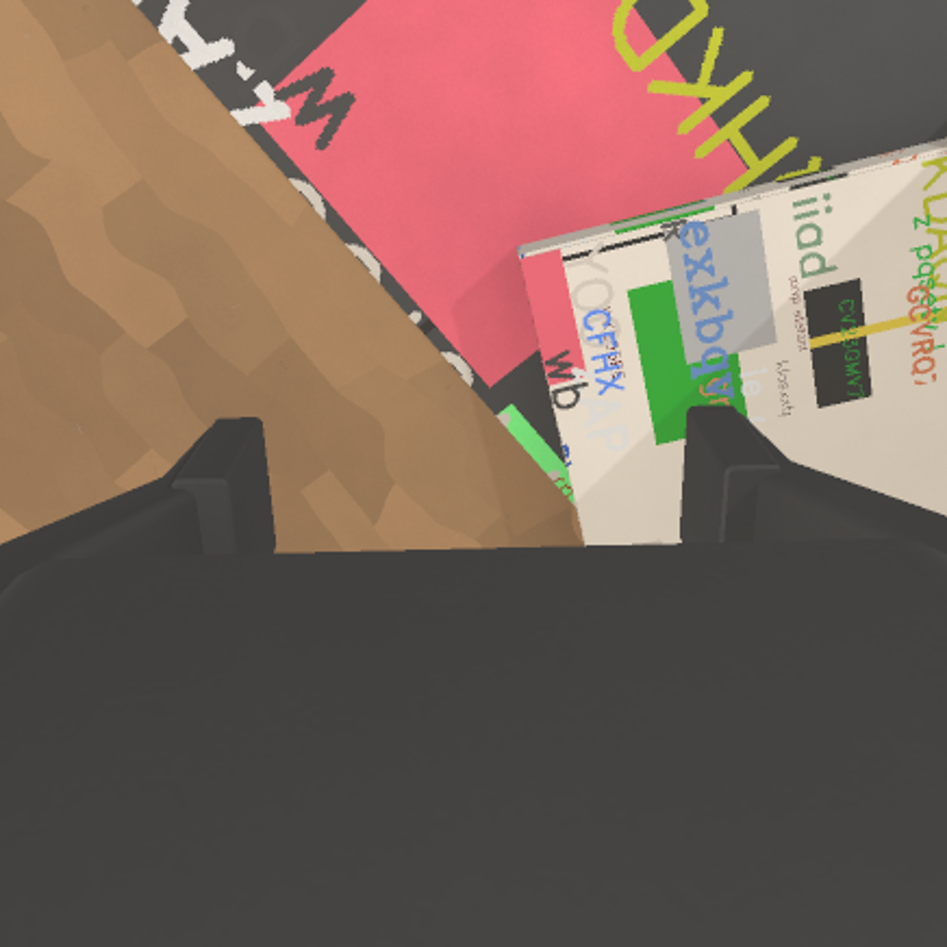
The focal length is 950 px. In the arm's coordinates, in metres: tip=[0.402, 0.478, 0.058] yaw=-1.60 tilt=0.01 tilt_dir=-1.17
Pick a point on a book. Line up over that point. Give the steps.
Book: at (876, 326)
Where the gripper would land: (465, 298)
Offset right in the image ≈ 0.116 m
Offset up in the image ≈ -0.009 m
Image right, in the arm's axes = (cos(yaw), sin(yaw)) = (cos(-1.60), sin(-1.60)) = (-0.029, -1.000)
Image up, in the arm's axes = (-sin(yaw), cos(yaw)) = (1.000, -0.029)
Move = offset right × image right + offset up × image up = 0.116 × (-0.029, -1.000) + (-0.009) × (1.000, -0.029) = (-0.012, -0.116) m
New position = tip + move = (0.402, 0.478) + (-0.012, -0.116) = (0.390, 0.362) m
Distance to move = √((-0.012)² + (-0.116)²) = 0.117 m
Lined up already (within 0.02 m)? 0.117 ≥ 0.02, so no
